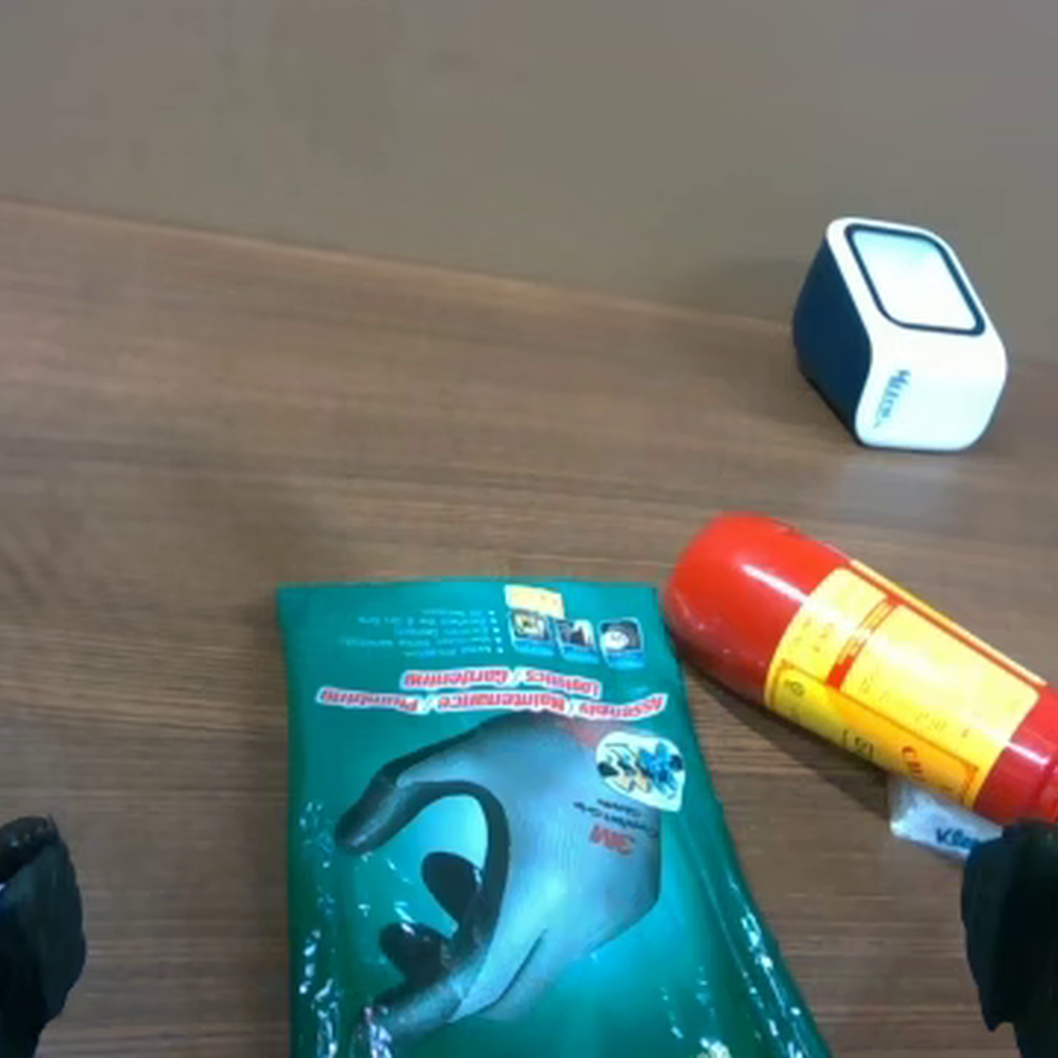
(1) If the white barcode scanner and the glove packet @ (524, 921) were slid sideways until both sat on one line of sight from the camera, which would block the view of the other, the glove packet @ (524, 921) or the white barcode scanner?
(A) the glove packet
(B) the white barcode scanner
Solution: (A)
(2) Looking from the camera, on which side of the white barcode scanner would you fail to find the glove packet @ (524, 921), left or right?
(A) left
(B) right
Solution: (B)
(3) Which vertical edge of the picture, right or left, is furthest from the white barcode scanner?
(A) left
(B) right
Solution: (A)
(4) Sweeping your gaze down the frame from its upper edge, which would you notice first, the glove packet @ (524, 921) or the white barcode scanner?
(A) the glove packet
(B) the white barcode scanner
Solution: (B)
